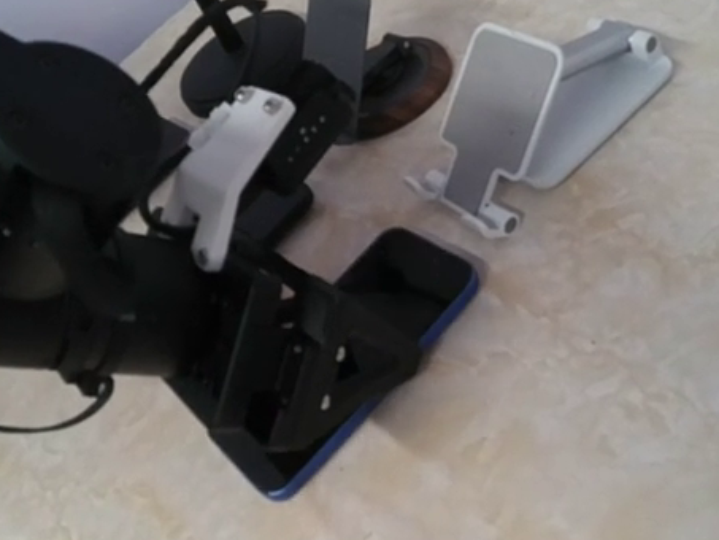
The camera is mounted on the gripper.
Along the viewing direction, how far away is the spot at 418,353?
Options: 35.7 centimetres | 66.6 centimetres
35.7 centimetres
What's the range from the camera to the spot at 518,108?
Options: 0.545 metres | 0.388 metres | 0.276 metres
0.388 metres
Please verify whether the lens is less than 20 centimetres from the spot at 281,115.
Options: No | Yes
No
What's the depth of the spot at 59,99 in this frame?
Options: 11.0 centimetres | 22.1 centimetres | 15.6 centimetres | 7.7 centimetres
22.1 centimetres
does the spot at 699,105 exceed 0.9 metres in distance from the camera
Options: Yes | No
No
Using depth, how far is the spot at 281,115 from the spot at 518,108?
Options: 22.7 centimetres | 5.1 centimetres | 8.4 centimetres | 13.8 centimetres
13.8 centimetres
